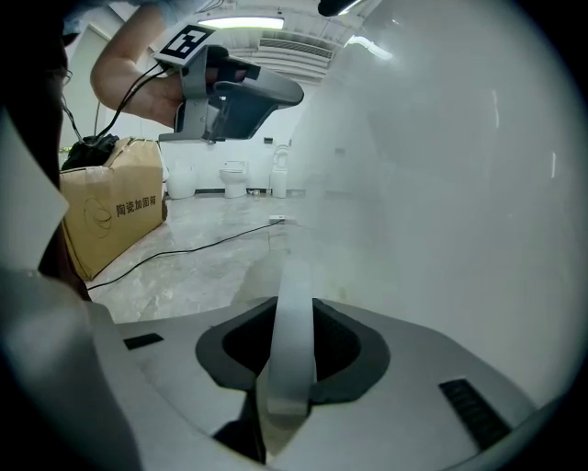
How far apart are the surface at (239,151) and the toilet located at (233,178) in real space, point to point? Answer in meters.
0.93
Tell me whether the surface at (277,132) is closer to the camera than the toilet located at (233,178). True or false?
false
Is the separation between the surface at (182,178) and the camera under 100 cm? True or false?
false
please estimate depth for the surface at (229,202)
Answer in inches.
70
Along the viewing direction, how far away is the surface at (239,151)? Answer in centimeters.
255
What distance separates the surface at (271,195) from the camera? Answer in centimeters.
262
